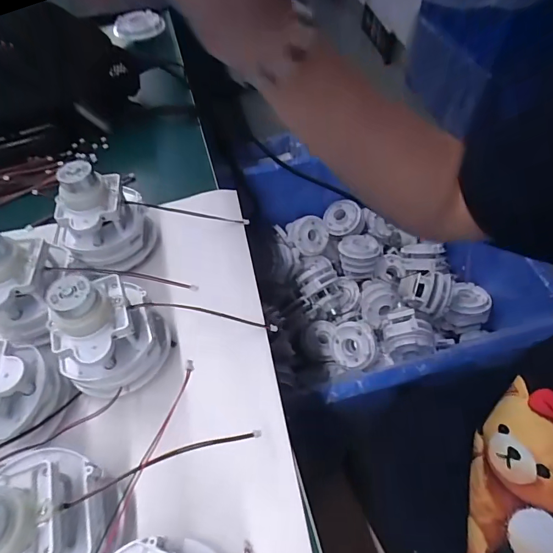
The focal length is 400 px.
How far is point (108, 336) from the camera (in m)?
0.224
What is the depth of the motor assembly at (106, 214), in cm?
30.5
